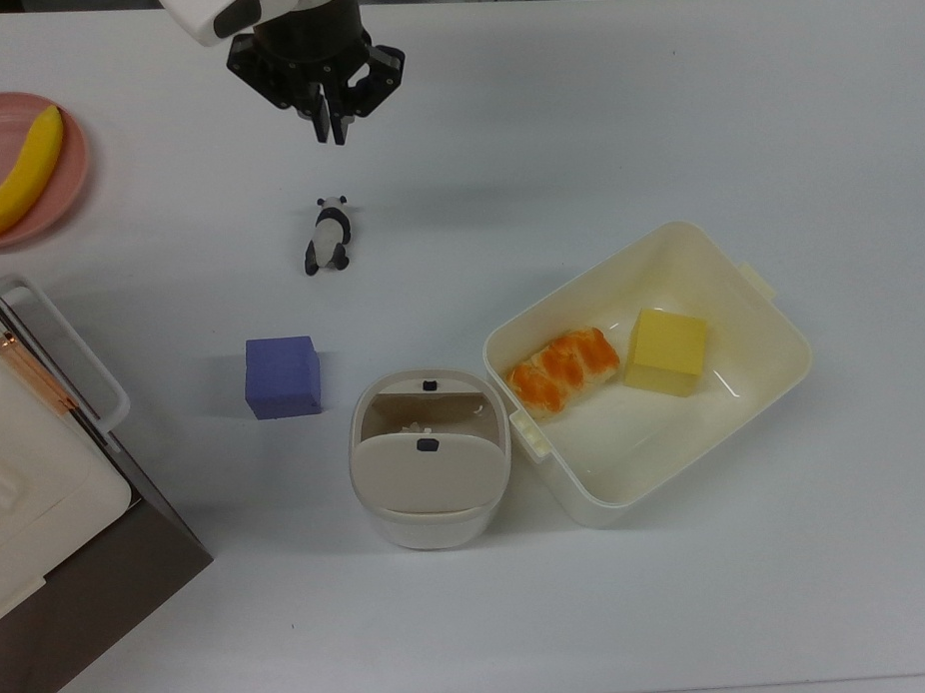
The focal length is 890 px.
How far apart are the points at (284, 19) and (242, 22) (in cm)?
3.8
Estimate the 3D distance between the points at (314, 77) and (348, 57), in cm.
4.0
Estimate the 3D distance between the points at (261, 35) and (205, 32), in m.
0.07
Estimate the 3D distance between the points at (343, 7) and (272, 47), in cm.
5.8
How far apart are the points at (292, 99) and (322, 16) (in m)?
0.13
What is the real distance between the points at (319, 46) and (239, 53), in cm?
9.1
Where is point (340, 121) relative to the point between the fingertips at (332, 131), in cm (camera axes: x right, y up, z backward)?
1.1, 0.1, 2.9
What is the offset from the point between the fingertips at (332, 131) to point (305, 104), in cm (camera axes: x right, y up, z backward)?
-1.3, 1.0, 5.0
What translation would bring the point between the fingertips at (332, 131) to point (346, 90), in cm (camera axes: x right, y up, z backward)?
1.8, 2.2, 4.5
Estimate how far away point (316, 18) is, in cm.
57.2
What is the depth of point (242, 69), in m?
0.66
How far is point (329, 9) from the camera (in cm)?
57.2
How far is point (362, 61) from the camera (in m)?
0.64
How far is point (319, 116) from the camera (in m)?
0.71
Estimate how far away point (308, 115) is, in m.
0.71
